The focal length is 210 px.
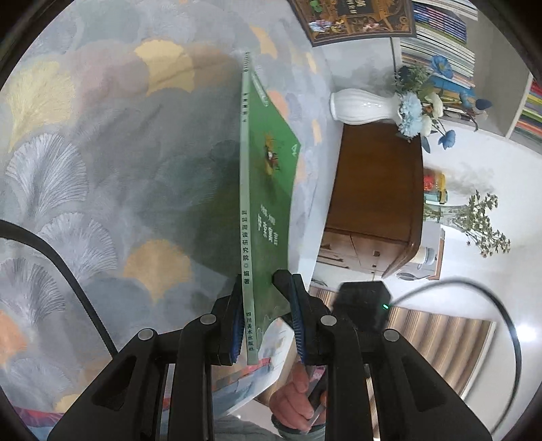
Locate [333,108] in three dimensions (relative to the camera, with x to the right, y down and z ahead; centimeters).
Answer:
(15.3, -27.6, 41.7)

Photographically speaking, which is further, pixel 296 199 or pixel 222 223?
pixel 296 199

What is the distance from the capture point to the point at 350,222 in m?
0.463

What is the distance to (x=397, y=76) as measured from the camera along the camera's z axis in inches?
12.56

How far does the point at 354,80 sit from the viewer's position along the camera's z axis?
40.9 centimetres

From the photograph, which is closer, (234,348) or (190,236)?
(234,348)

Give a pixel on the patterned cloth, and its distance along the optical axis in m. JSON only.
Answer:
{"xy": [101, 176], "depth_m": 0.083}

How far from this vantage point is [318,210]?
40.7 cm

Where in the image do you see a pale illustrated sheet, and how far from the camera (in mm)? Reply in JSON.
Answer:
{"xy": [267, 353], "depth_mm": 306}

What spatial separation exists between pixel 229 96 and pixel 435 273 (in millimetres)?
1161

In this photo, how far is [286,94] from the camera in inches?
9.15

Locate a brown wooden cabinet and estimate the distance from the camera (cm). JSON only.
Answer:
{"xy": [376, 189], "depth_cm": 44.9}

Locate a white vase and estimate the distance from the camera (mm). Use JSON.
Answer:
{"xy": [362, 105], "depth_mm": 379}

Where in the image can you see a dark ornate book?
(356, 20)

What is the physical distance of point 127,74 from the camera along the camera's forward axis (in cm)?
7.6

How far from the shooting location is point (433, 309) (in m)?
1.131

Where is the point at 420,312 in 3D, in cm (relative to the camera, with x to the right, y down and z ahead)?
(117.7, 66.7, 118.4)

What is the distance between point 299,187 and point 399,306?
5.019 feet

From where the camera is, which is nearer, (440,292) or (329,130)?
(329,130)

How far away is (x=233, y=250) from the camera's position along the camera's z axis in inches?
7.49

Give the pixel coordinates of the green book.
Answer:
(266,217)

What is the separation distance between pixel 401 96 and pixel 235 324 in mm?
488

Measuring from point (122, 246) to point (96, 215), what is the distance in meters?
0.025
